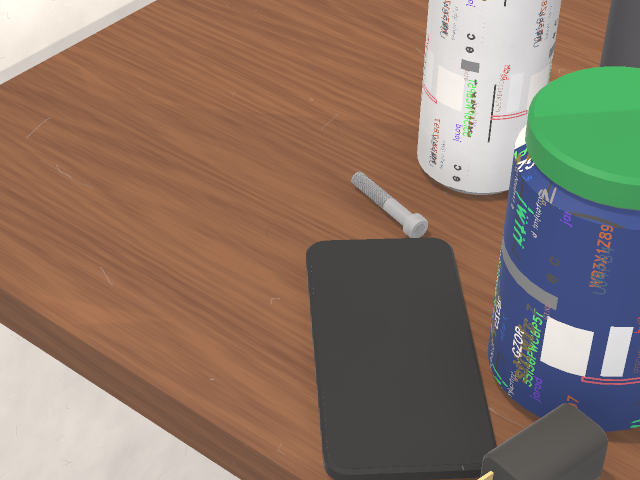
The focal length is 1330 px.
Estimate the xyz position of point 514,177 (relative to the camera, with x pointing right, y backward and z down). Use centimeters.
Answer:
(7.8, -53.4, -2.5)

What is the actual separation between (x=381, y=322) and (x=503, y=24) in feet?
0.506

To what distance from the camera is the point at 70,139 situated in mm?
740

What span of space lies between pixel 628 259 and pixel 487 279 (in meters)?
0.151

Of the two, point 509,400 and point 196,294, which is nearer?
point 509,400

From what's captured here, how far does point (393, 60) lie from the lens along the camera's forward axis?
810 millimetres

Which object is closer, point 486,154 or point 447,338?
point 447,338

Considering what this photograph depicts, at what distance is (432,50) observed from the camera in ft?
2.189

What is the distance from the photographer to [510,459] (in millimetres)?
522

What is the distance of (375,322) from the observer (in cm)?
61.7

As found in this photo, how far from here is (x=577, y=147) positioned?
0.505 metres

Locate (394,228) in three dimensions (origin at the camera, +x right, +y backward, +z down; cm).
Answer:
(3.8, -68.4, -0.6)

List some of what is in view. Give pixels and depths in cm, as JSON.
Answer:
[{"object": "phone", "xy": [395, 362], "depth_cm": 59.6}]

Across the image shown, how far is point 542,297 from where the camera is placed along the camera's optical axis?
53.8 centimetres

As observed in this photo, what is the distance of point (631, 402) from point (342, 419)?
0.122 meters

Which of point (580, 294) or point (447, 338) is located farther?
point (447, 338)

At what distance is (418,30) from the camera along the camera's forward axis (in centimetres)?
83.8

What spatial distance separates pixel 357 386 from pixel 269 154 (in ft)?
0.625
